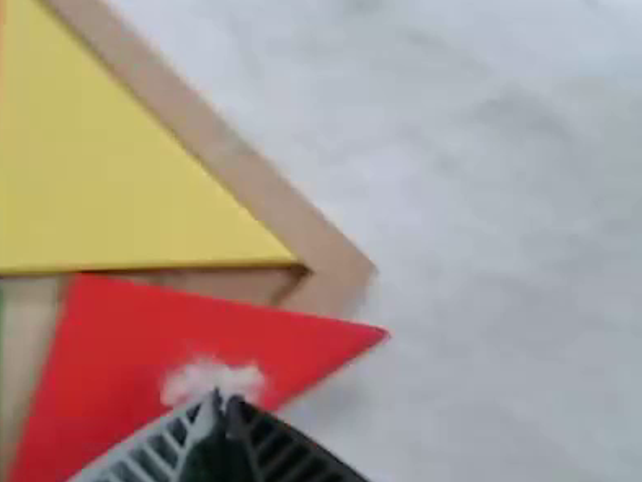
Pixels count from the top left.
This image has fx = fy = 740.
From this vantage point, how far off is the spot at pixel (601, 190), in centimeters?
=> Roughly 17.1 centimeters
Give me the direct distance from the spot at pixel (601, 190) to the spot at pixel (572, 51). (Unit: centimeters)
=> Roughly 3.3 centimeters
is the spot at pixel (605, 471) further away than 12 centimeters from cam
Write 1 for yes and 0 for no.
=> 1
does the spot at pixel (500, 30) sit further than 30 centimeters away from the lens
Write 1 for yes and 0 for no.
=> 0
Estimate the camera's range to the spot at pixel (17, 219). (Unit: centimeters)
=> Roughly 17.0 centimeters
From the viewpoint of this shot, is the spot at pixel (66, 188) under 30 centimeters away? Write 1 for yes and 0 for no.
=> 1
